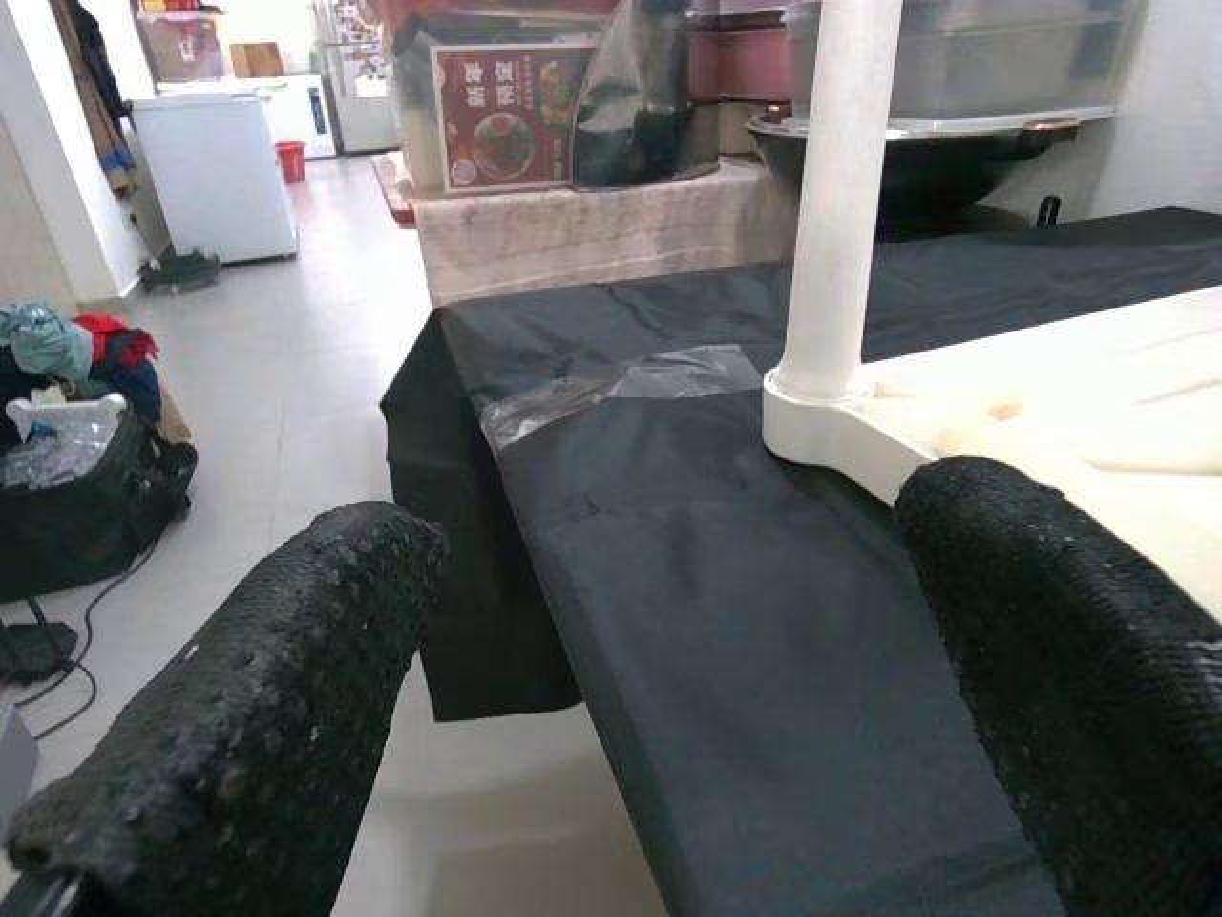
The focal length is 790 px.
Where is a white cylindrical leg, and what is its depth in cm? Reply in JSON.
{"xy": [821, 363], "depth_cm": 38.3}
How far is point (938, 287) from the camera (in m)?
0.64
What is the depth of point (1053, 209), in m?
0.91
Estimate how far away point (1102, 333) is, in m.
0.44
